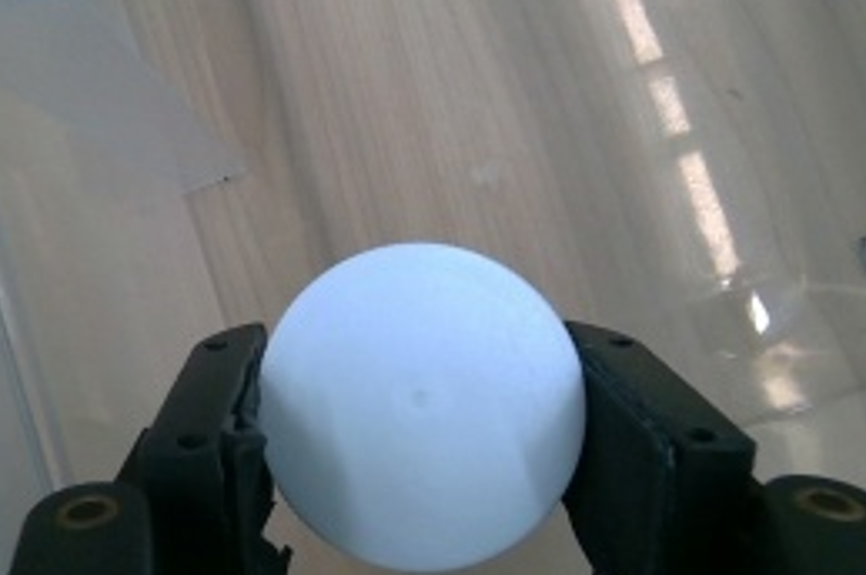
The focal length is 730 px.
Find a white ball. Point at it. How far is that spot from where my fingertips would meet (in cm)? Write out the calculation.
Where the fingertips would meet: at (407, 370), depth ≈ 11.2 cm
White ball: at (422, 369), depth ≈ 7.8 cm
Forward = object depth - fingertip depth = 7.8 - 11.2 = -3.4 cm
Right of the fingertips ≈ -0.1 cm
Down from the fingertips ≈ -0.2 cm
Straight-line distance = sqrt(forward^2 + right^2 + down^2) = sqrt((-3.4)^2 + (-0.1)^2 + (-0.2)^2) = 3.4 cm
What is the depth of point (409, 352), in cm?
7.9
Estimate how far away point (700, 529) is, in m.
0.068
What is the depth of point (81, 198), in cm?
17.6
